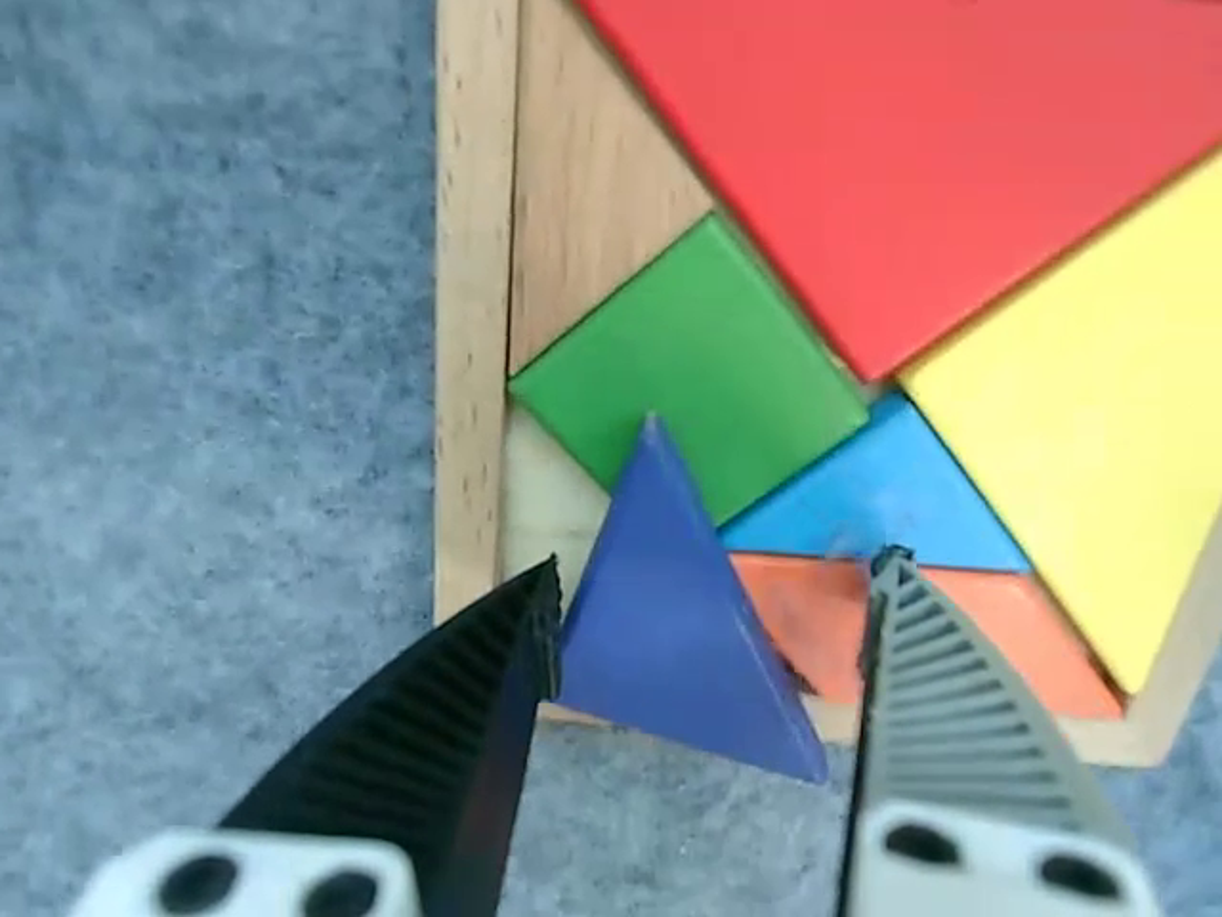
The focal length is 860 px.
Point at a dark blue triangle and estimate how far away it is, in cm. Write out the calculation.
Position in the image: (669, 640)
Edges: (563, 685), (745, 594)
Size in the image = √((745 - 563)² + (685 - 594)²) = 203 px
Physical size ≈ 2.9 cm
Distance = focal length · physical size / size in the image = 860 · 2.9 / 203 = 12.3 cm
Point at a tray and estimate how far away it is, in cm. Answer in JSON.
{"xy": [474, 287], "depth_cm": 11.0}
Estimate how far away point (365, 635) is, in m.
0.144
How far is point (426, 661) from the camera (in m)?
0.102
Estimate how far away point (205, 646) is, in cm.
14.5
